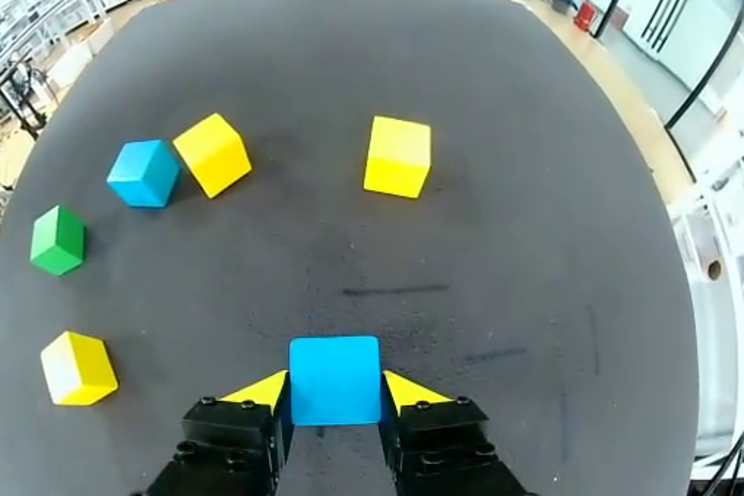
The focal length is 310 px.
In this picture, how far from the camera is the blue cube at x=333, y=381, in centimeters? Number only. 9.7
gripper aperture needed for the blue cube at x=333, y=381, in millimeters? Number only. 30
